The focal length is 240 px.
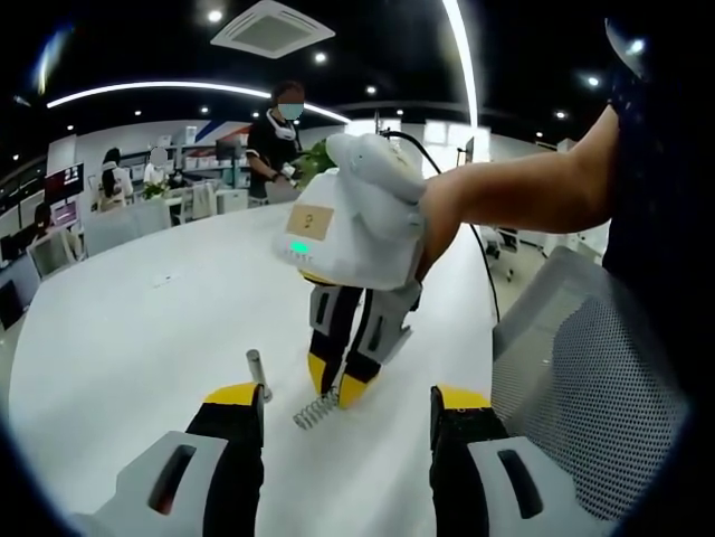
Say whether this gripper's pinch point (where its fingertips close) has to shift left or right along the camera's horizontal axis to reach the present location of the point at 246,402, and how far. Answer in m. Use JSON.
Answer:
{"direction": "left", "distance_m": 0.051}

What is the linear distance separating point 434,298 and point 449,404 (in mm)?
323

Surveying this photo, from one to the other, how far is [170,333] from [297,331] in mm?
185

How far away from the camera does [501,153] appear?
388.7 cm

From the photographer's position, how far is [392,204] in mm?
88

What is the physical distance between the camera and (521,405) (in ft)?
0.605

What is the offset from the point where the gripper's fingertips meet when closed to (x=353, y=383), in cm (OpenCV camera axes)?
(-0.5, 2.5, 5.7)

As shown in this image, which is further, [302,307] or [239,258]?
[239,258]

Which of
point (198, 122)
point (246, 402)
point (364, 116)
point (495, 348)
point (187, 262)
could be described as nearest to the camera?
point (246, 402)

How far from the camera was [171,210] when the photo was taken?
2021 millimetres

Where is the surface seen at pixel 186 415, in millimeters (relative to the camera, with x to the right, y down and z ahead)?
(-157, 128, 149)

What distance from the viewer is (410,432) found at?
0.555 ft

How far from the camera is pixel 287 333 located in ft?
0.934

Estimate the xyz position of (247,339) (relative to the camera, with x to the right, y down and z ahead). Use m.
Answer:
(-0.134, 0.078, 0.265)

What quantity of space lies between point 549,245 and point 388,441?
556.1 cm

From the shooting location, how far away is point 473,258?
0.627 m

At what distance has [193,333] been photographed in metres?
0.256

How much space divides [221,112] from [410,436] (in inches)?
212.59

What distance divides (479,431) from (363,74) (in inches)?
180.86

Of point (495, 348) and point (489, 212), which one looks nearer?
point (489, 212)

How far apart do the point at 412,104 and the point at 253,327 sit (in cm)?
516.2

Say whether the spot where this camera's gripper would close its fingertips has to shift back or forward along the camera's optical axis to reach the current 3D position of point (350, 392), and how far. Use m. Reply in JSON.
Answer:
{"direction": "forward", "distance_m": 0.060}

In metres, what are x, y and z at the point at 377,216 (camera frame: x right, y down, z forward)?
(0.008, -0.023, 0.089)

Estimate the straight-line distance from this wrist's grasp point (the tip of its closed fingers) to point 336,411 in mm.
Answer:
98

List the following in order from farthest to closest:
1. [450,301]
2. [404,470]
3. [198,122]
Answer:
1. [198,122]
2. [450,301]
3. [404,470]

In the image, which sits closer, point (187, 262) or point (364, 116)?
point (187, 262)

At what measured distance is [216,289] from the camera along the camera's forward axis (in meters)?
0.371
